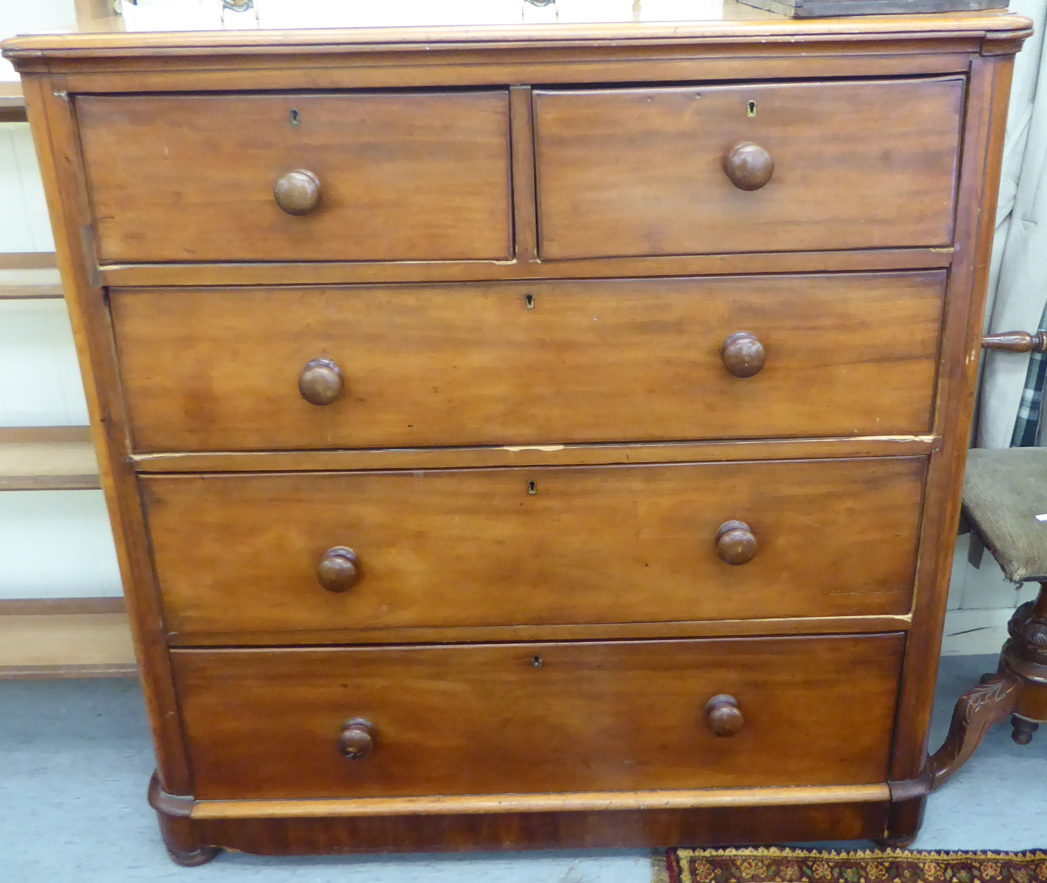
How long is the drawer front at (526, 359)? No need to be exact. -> 101 cm.
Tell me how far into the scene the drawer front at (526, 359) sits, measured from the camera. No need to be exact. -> 175 cm.
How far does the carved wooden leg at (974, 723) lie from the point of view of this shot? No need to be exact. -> 209 cm.
